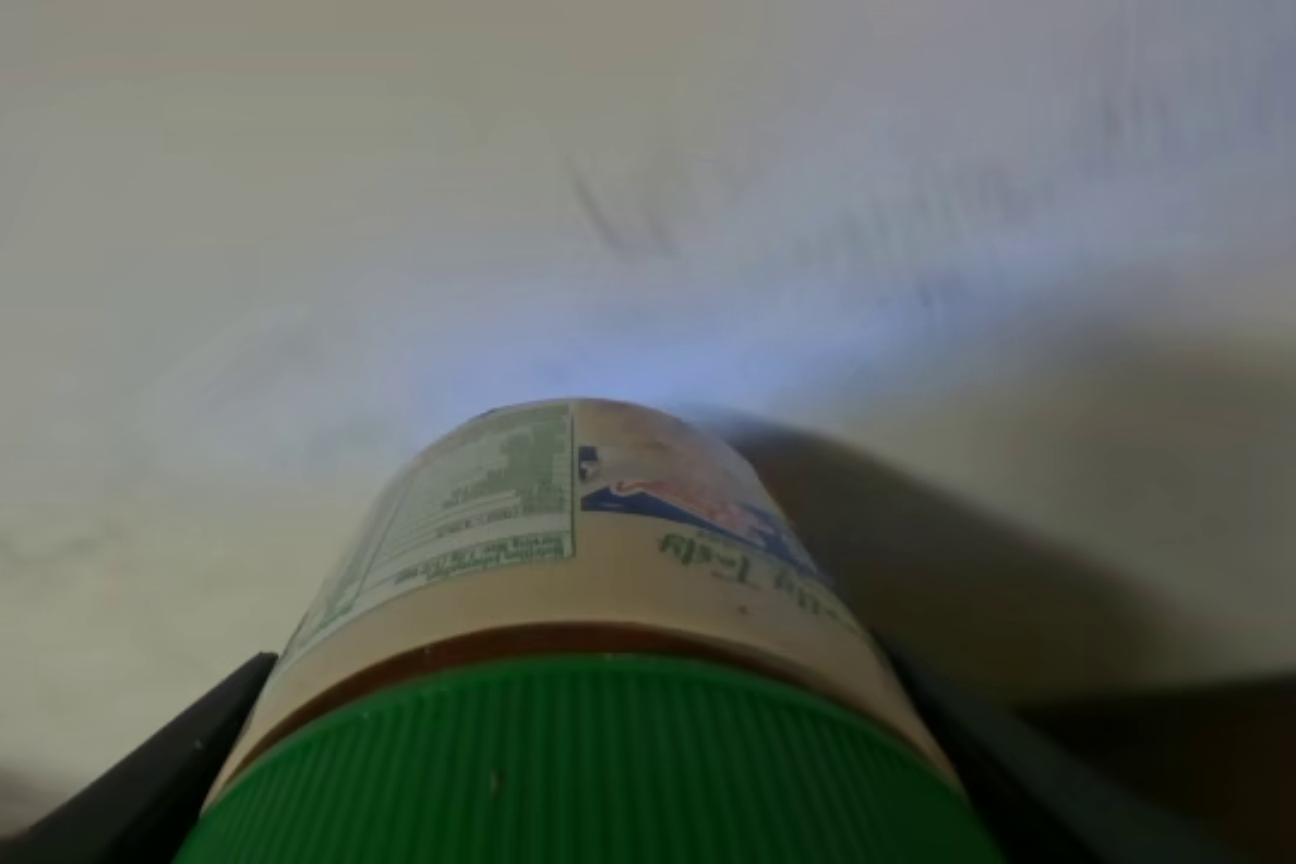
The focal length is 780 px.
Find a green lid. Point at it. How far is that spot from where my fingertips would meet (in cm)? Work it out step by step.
Where the fingertips would meet: pixel (557, 714), depth ≈ 9.5 cm
Green lid: pixel (622, 757), depth ≈ 5.6 cm
Forward = object depth - fingertip depth = 5.6 - 9.5 = -3.9 cm
Right of the fingertips ≈ 0.5 cm
Down from the fingertips ≈ -1.1 cm
Straight-line distance = √(forward² + right² + down²) = √((-3.9)² + 0.5² + (-1.1)²) = 4.1 cm
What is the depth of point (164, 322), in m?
0.159
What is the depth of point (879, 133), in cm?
11.3
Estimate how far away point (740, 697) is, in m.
0.062
